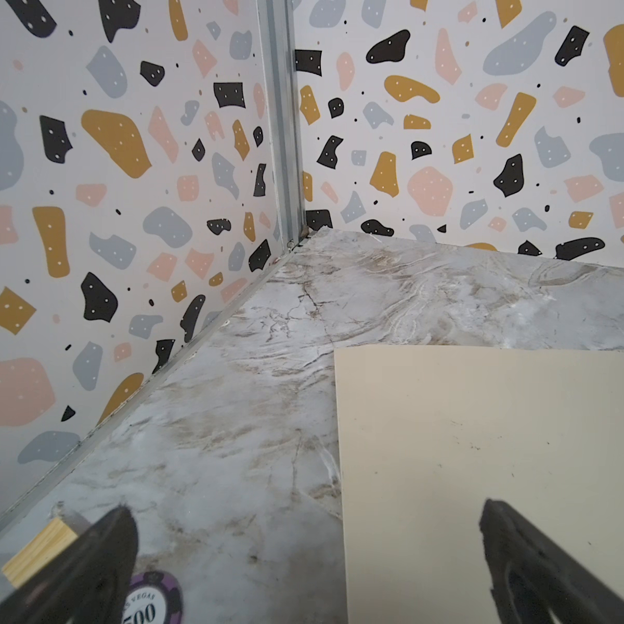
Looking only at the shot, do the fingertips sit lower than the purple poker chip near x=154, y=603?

no

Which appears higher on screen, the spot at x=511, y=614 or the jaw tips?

the jaw tips

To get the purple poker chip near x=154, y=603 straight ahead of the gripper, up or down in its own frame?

down

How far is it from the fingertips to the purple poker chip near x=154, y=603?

13.8cm

